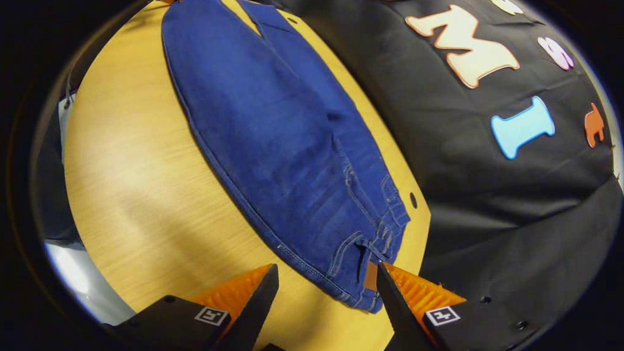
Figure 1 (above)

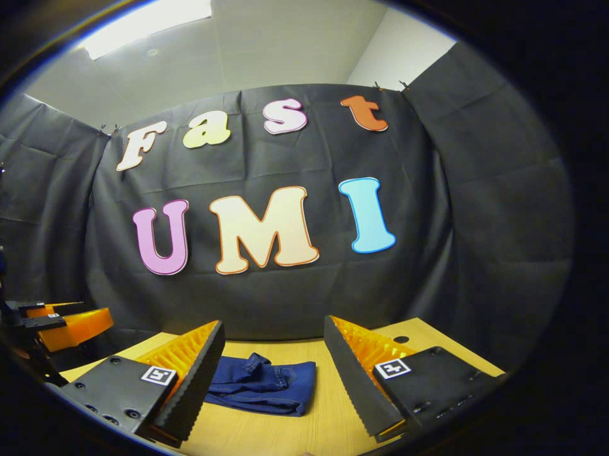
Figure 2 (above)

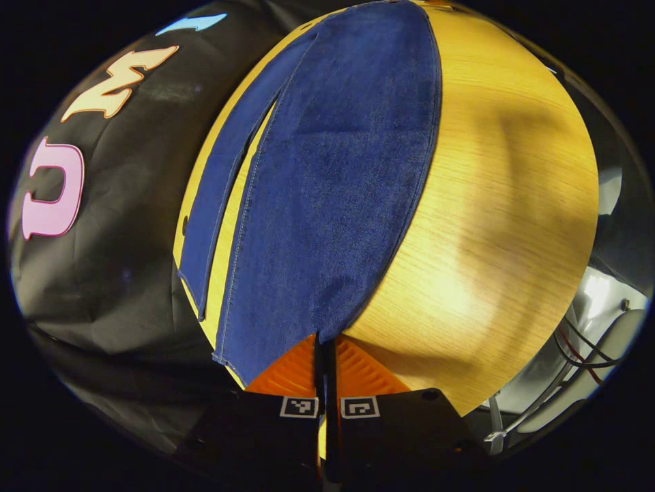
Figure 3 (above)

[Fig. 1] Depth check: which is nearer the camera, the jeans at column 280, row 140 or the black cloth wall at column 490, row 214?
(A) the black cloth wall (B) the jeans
B

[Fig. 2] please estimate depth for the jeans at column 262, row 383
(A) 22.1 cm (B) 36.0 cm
B

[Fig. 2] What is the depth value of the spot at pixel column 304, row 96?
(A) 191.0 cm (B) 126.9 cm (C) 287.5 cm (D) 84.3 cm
D

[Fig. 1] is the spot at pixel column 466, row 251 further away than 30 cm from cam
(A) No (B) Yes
B

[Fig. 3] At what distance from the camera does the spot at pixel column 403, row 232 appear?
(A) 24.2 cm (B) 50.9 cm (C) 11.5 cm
C

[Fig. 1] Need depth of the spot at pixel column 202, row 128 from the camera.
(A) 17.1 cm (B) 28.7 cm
A

